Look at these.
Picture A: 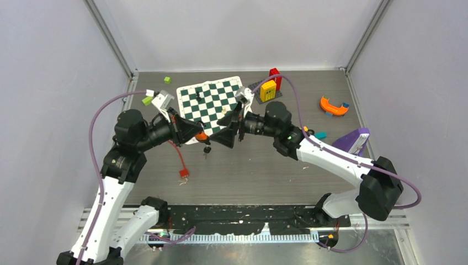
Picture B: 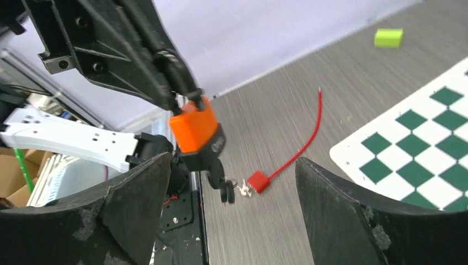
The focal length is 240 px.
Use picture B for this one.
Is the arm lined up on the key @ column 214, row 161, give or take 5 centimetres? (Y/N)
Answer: Y
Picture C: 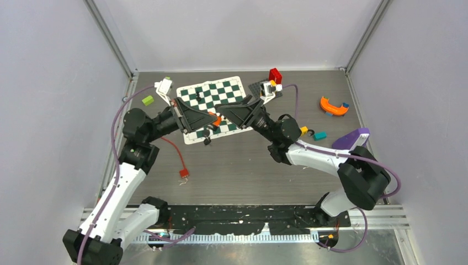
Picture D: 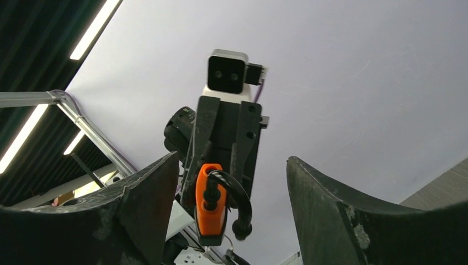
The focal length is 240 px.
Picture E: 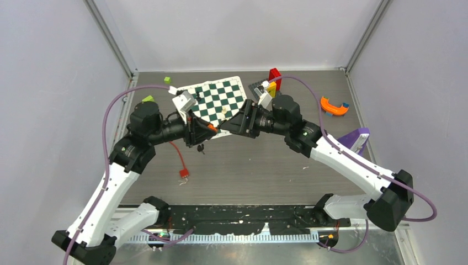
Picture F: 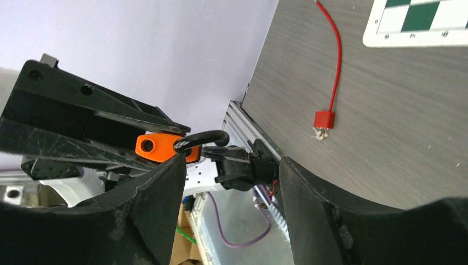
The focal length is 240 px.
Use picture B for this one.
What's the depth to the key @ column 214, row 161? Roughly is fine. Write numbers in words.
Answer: seventeen centimetres
